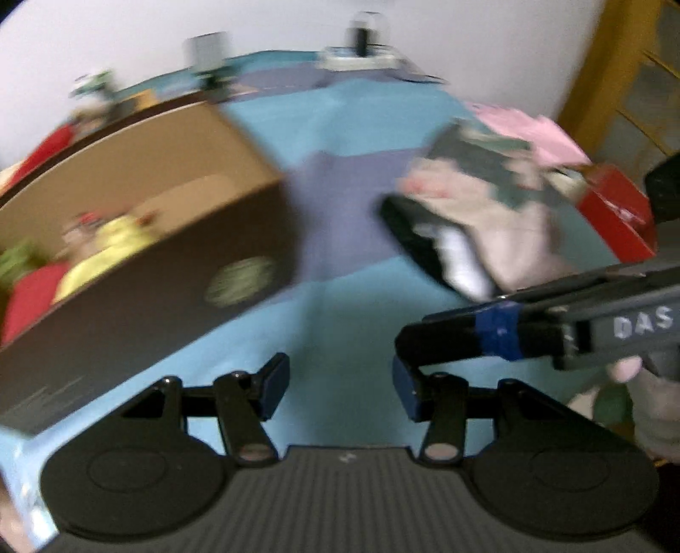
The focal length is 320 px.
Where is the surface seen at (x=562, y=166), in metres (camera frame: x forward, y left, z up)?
(0.598, -0.514, 0.278)

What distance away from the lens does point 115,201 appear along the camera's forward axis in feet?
0.92

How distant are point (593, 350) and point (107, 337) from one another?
245 millimetres

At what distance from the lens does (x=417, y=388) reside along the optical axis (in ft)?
0.32

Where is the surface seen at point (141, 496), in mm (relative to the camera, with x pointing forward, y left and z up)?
(38, 38, -39)

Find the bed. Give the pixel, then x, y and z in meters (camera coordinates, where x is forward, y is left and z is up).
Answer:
(340, 297), at (0.266, 0.008, -0.014)

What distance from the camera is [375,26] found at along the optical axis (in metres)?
0.57

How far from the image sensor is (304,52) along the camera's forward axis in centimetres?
57.6

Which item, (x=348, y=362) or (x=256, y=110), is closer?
(x=348, y=362)

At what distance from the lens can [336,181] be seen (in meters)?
0.35

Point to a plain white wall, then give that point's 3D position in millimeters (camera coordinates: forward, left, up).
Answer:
[254, 25], at (478, 198, 535)

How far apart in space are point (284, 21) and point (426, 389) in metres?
0.73

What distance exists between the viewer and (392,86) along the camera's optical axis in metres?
0.53

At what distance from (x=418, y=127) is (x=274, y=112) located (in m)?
0.23

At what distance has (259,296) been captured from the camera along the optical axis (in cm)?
24.6

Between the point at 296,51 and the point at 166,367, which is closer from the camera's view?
the point at 166,367

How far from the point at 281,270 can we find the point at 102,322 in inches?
5.51

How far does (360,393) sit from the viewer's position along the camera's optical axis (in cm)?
22.2

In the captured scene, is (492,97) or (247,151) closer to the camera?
(247,151)
